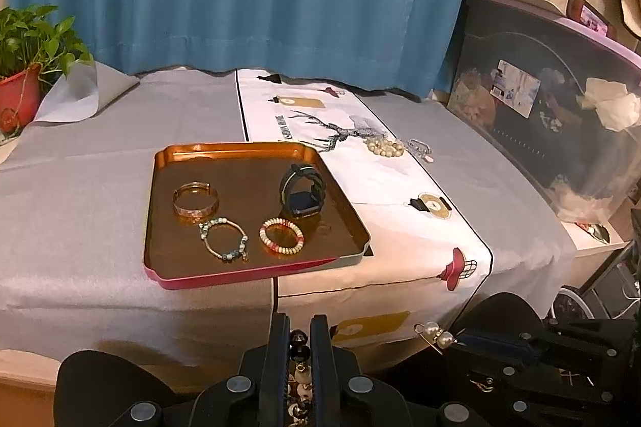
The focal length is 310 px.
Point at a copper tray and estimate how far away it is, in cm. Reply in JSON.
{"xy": [181, 276], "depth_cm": 30.4}
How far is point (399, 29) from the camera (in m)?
0.656
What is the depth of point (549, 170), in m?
0.553
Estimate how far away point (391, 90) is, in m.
0.879
